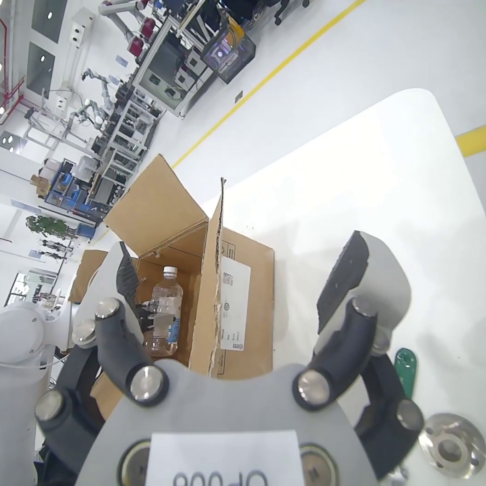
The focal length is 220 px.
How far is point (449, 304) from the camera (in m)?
0.220
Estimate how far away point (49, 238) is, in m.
5.495
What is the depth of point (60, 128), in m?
4.957
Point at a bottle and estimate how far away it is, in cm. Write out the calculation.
Position in the image: (161, 341)
Opposite edges: (148, 309), (180, 313)
Size in pixels = √((180 − 148)² + (313 − 309)²) = 32 px
Actual size ≈ 6.9 cm
Depth = focal length × actual size ÷ size in pixels = 220 × 6.9 ÷ 32 = 47.4 cm
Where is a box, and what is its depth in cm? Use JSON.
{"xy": [234, 262], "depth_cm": 34.9}
